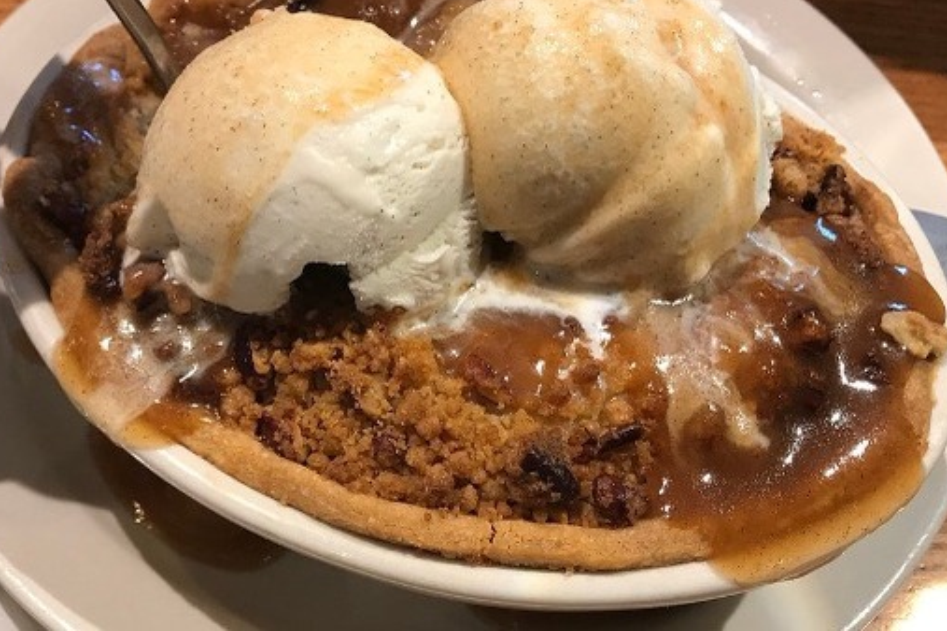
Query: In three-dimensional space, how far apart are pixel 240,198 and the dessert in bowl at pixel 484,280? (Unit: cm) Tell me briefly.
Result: Close to 5.3 centimetres.
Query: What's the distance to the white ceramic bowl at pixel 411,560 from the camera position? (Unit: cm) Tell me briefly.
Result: 28.4 centimetres from the camera.
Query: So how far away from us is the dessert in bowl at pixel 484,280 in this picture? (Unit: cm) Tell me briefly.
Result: Approximately 30.4 centimetres.
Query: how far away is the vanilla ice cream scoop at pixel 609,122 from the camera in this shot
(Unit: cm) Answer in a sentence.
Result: It's roughly 28.7 centimetres from the lens.
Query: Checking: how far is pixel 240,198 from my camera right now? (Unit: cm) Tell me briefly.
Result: Somewhere near 28.3 centimetres.
